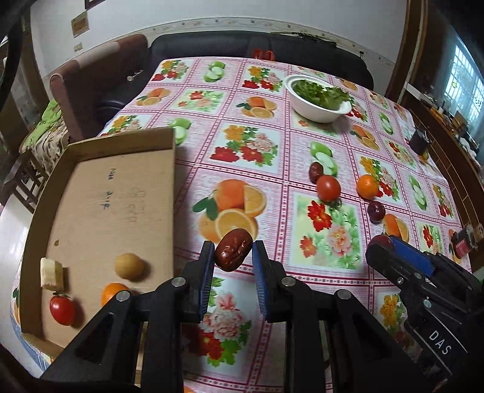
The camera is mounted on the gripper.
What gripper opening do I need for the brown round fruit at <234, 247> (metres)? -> About 0.019 m, judging by the image.
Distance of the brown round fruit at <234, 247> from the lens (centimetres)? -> Estimated at 11.5 cm.
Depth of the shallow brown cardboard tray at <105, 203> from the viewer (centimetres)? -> The camera is 19.8 cm from the shallow brown cardboard tray at <105, 203>.
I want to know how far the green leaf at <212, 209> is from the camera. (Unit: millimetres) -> It's roughly 210 mm from the lens.
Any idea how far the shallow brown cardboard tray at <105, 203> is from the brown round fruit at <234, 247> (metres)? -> That's roughly 0.185 m.
